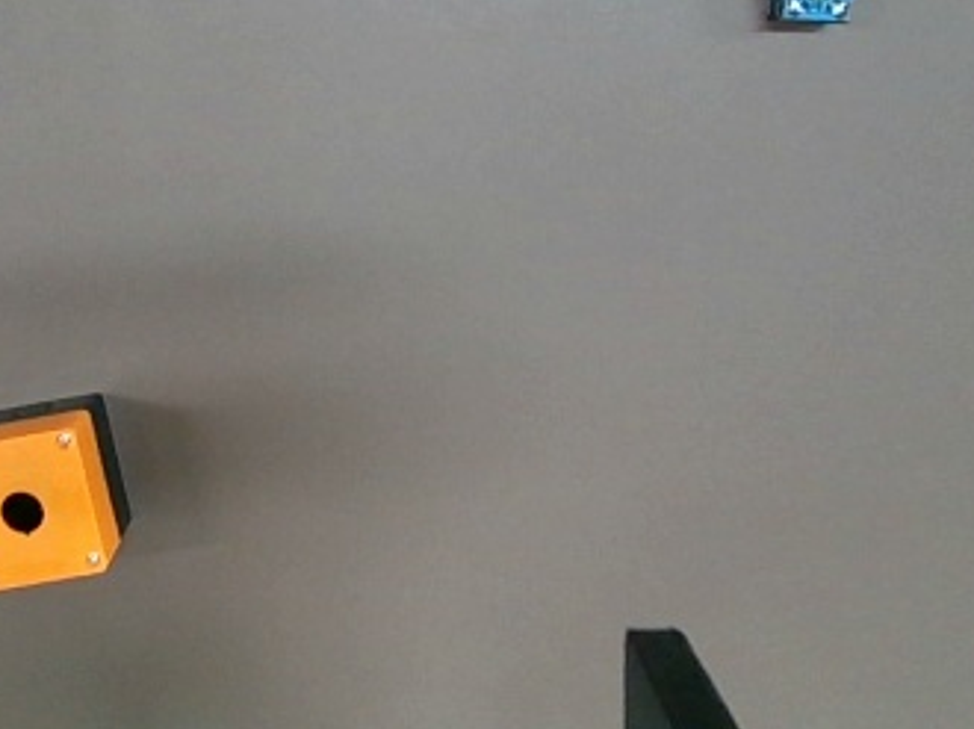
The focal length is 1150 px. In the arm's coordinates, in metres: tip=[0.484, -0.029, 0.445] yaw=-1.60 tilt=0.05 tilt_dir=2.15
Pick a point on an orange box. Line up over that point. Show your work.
Orange box: at (33, 476)
Spot straight below the gripper: (366, 230)
Gap right in the picture ≈ -0.167 m
Gap up in the picture ≈ -0.115 m
Picture right, in the arm's axes = (cos(yaw), sin(yaw)) = (cos(-1.60), sin(-1.60)) = (-0.029, -1.000)
Picture up, in the arm's axes = (-sin(yaw), cos(yaw)) = (1.000, -0.029)
Move = gap right × picture right + gap up × picture up = -0.167 × (-0.029, -1.000) + (-0.115) × (1.000, -0.029) = (-0.110, 0.170) m
New position = tip + move = (0.484, -0.029) + (-0.110, 0.170) = (0.374, 0.141) m
Distance to move = √((-0.110)² + 0.170²) = 0.202 m
Already lined up (within 0.02 m)? 0.202 ≥ 0.02, so no
